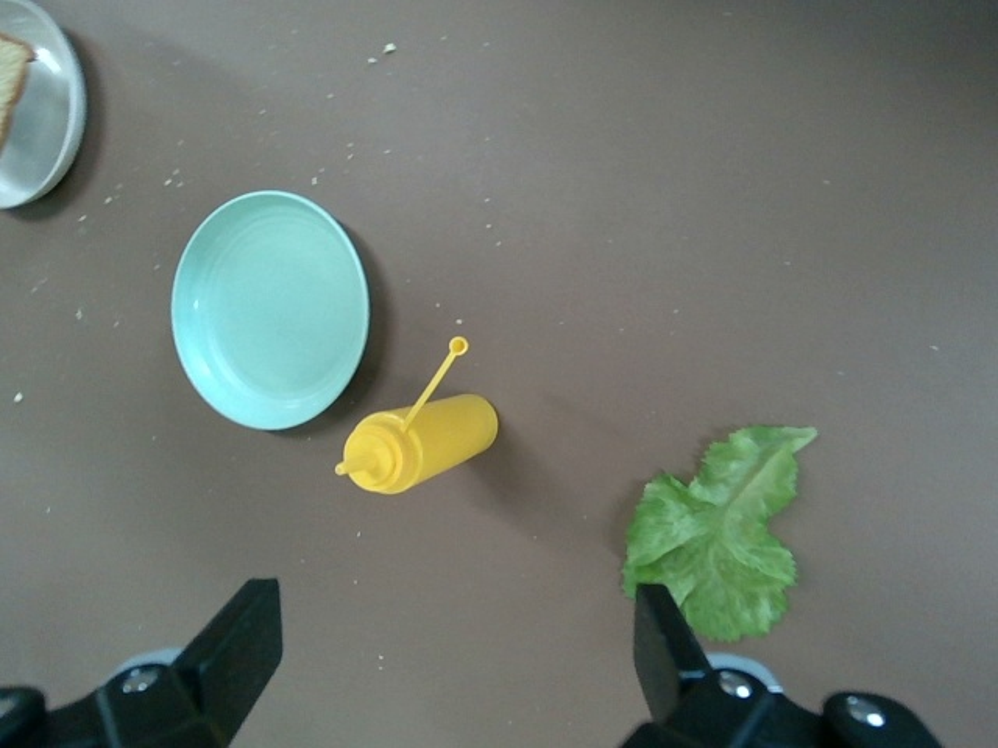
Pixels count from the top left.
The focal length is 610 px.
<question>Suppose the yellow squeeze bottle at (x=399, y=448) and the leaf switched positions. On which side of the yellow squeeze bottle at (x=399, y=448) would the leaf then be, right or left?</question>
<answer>Left</answer>
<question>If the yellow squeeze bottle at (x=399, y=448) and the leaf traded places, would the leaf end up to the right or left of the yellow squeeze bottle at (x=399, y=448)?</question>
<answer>Left</answer>
